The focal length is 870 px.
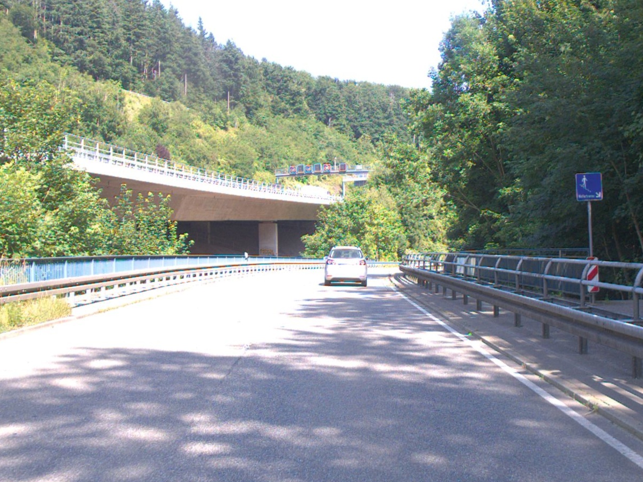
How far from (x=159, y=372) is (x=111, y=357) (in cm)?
165

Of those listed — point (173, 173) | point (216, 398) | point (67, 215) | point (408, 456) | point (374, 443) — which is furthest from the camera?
point (173, 173)

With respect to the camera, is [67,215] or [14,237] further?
[67,215]

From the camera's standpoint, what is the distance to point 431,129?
46.6 meters

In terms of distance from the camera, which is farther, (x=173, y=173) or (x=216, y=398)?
(x=173, y=173)

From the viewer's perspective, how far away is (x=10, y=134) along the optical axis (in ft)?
88.4

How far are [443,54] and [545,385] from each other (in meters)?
38.5

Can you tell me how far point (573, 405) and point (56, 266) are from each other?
53.9 ft

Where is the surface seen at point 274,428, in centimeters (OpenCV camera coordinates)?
(-39, 149, 726)

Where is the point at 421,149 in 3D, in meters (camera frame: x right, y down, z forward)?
(5.26, -4.59, 45.45)

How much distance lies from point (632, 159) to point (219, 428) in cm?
2137

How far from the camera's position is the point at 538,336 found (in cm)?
1336

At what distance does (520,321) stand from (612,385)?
6550 mm

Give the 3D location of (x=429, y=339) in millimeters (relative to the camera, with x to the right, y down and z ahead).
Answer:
(1776, 1531, 14141)

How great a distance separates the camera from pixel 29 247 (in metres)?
22.0

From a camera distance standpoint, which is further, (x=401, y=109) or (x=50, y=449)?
(x=401, y=109)

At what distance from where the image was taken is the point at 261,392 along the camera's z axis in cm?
908

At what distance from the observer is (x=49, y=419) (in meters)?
7.60

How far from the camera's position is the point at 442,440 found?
682 cm

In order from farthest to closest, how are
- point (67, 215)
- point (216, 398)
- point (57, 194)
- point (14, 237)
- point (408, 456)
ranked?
1. point (57, 194)
2. point (67, 215)
3. point (14, 237)
4. point (216, 398)
5. point (408, 456)

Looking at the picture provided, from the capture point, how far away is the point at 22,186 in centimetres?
2260

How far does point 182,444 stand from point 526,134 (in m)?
22.8

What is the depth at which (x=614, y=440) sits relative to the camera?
6741 millimetres
